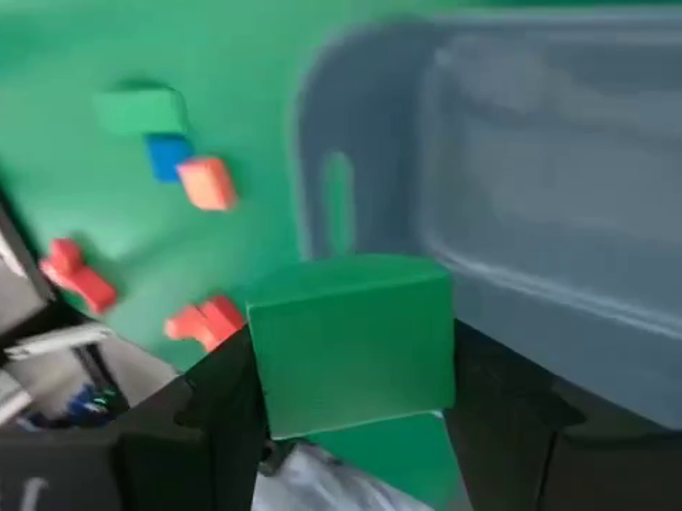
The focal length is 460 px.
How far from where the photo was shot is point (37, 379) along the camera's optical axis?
3830mm

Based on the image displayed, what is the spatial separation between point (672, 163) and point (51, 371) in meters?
4.674

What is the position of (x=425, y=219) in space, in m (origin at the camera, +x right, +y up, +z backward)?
(0.041, 0.018, -0.229)

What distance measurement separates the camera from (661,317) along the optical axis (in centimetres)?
19.5

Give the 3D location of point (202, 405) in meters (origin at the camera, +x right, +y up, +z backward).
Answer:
(-0.019, -0.021, -0.063)

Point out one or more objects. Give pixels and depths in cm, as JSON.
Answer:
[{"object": "grey bin", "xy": [556, 185], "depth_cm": 19.0}, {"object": "green block", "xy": [348, 354], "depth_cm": 8.5}]

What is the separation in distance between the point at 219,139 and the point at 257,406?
0.233 m

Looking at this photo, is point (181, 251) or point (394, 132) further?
point (181, 251)

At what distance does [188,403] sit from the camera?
63 millimetres

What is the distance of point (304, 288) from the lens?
0.088 metres

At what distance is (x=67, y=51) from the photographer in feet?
1.050

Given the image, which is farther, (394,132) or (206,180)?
(206,180)

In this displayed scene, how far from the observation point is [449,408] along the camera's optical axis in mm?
91

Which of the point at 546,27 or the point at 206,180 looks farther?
the point at 206,180

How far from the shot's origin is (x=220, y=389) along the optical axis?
68mm

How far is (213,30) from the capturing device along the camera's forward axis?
9.48 inches

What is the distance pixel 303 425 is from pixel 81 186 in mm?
433
